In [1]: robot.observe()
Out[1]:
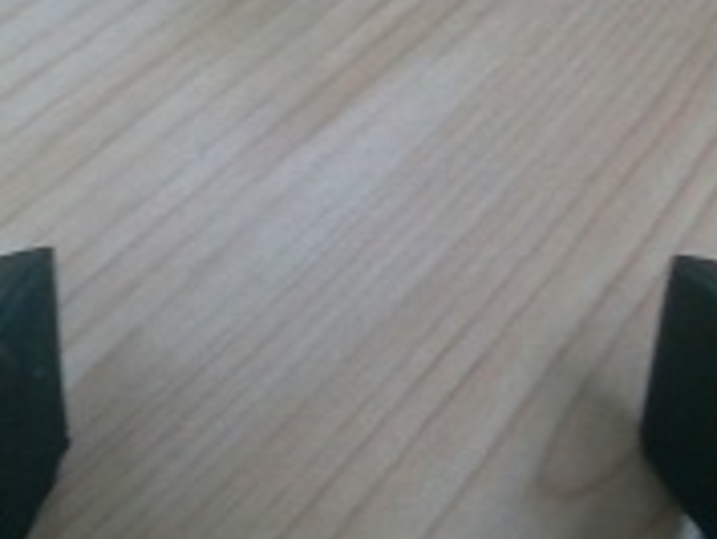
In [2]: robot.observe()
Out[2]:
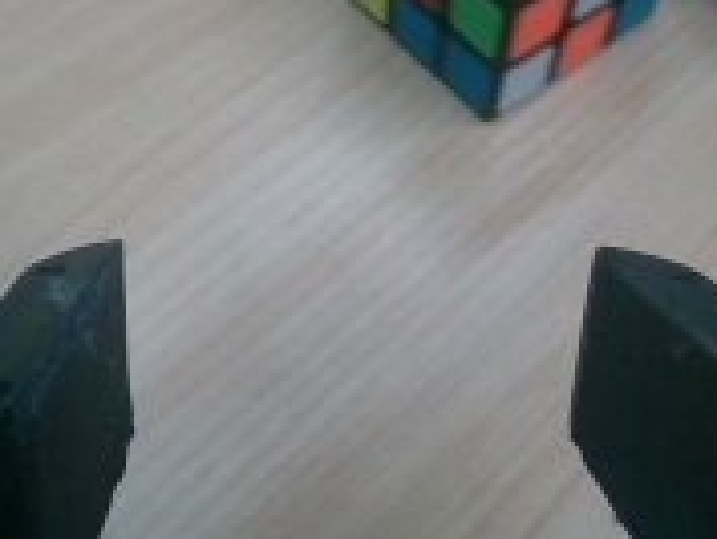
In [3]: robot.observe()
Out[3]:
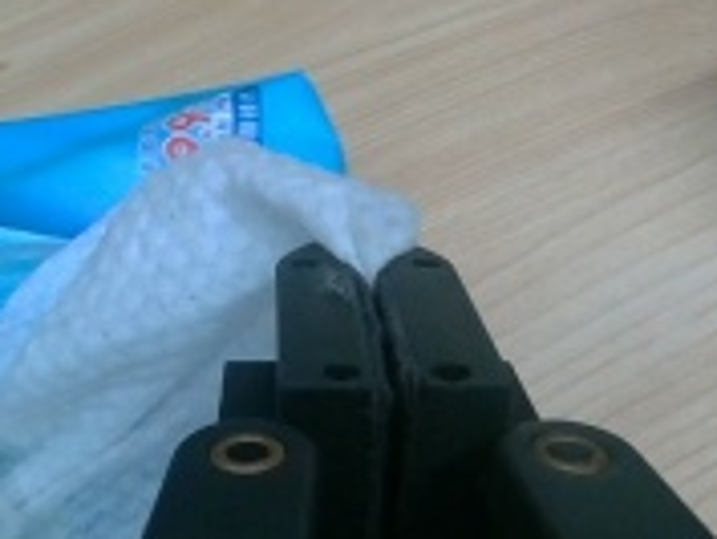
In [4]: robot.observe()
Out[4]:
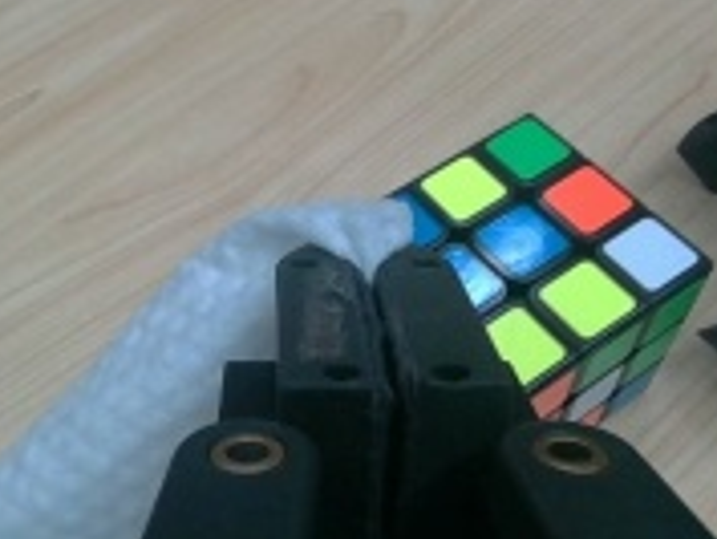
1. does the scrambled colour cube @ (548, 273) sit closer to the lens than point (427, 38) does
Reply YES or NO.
YES
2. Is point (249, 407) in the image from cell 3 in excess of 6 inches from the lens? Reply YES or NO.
NO
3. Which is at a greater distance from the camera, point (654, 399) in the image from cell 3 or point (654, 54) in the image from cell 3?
point (654, 54) in the image from cell 3
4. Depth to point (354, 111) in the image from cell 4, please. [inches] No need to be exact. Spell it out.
eleven inches
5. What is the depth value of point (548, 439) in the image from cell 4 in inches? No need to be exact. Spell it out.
three inches
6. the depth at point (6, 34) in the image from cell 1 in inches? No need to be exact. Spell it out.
five inches
